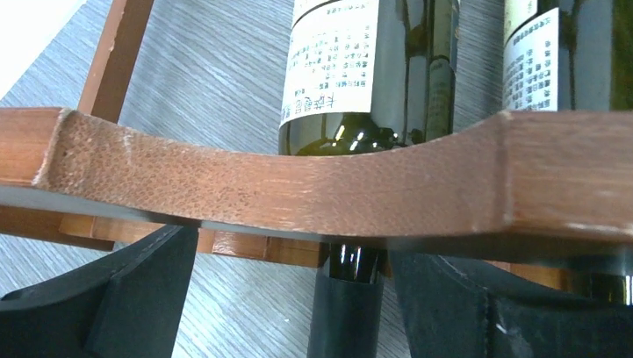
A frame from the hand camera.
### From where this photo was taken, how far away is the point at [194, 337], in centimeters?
20.2 cm

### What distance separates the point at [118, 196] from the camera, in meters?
0.067 m

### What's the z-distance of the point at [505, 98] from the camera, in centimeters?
15.8 cm

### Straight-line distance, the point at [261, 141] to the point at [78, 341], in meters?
0.169 m

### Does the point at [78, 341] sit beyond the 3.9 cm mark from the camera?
yes

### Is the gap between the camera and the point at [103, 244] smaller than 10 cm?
no

